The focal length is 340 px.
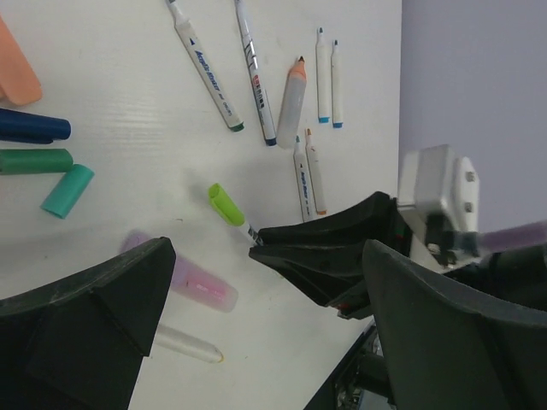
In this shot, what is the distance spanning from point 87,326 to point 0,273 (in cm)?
12.1

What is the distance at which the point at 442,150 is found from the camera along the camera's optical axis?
17.0cm

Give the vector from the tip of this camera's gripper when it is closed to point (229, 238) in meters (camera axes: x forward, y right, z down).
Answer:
(0.151, -0.038, 0.011)

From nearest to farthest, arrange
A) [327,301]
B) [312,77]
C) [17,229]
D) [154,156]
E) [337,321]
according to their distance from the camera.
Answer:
[17,229], [154,156], [327,301], [312,77], [337,321]

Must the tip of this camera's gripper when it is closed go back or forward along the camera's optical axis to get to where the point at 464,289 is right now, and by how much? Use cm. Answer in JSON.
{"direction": "back", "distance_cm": 6.1}

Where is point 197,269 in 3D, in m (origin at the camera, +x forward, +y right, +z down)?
(0.260, -0.062, 0.048)

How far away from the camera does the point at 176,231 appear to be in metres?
0.25

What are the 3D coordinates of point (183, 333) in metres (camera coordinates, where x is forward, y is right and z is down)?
(0.264, -0.074, 0.099)

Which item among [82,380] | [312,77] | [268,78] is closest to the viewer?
[82,380]

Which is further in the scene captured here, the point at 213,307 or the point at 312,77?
the point at 312,77

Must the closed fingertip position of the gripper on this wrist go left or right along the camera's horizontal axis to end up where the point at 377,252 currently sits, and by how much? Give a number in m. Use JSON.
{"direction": "right", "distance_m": 0.043}

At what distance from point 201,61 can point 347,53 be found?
293 mm

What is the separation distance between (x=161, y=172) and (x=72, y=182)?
6.5cm

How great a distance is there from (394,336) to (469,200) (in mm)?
96

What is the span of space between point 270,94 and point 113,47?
163 millimetres

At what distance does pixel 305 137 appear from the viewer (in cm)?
39.6

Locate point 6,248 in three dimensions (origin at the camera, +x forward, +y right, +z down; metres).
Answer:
(0.165, -0.136, 0.020)

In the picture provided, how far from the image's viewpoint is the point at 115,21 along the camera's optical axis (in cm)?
20.1

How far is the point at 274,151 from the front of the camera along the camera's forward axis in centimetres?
34.7

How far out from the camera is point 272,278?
36.2 centimetres

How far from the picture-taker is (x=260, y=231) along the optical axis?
288 millimetres

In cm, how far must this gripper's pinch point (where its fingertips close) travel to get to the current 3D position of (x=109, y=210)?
11.7

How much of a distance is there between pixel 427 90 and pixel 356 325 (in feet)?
1.67

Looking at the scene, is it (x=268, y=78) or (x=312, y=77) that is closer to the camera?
(x=268, y=78)

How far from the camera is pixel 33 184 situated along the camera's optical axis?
0.17m

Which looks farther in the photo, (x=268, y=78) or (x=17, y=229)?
(x=268, y=78)

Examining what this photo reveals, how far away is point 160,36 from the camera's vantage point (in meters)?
0.23
